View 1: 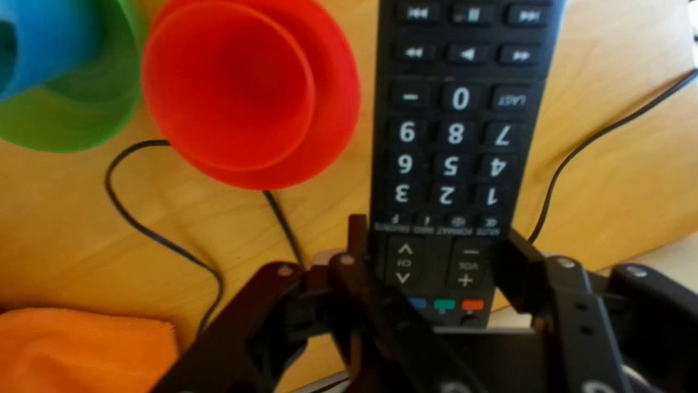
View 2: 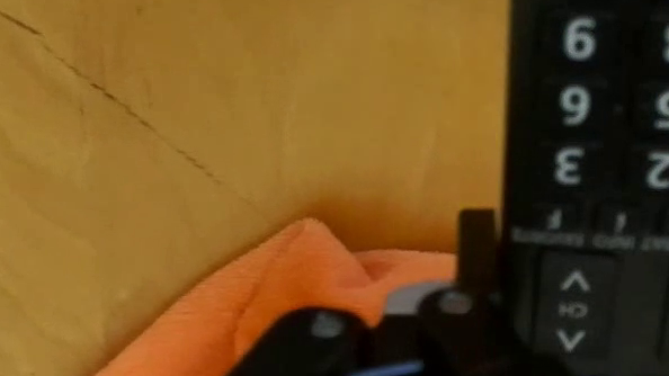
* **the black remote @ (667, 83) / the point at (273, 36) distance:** 23 cm
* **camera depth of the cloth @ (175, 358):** 39 cm
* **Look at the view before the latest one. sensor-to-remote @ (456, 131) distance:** 12 cm
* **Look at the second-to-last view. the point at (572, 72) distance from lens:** 28 cm
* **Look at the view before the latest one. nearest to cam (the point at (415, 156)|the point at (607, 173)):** the point at (415, 156)
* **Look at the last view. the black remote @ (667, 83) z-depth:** 12 cm
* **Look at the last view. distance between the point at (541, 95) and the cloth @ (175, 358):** 30 cm
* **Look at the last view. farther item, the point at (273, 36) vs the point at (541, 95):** the point at (273, 36)
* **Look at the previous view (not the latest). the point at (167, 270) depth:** 34 cm
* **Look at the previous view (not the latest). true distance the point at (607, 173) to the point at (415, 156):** 26 cm
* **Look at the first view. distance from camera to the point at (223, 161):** 19 cm
